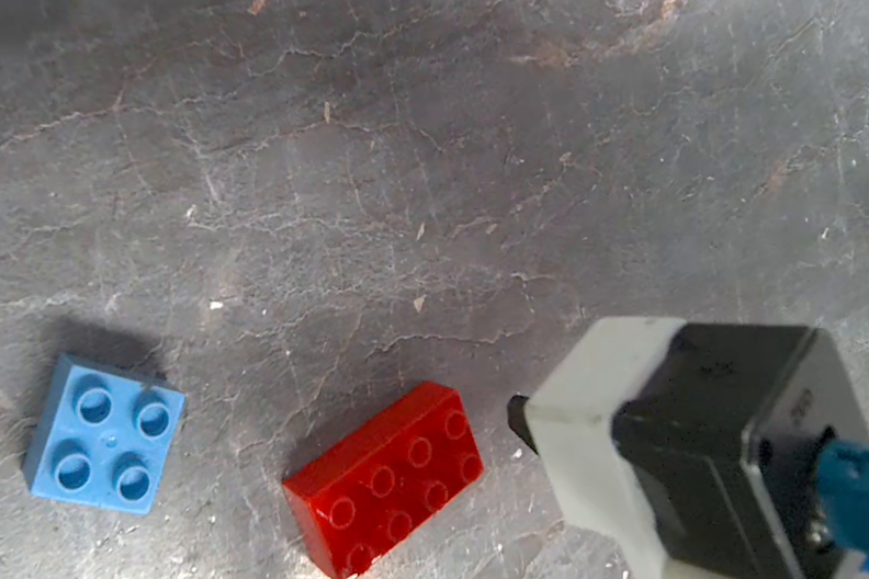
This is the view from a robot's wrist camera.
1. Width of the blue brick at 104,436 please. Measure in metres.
Probably around 0.034 m.
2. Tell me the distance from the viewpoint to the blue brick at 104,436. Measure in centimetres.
That's 19.3 cm.
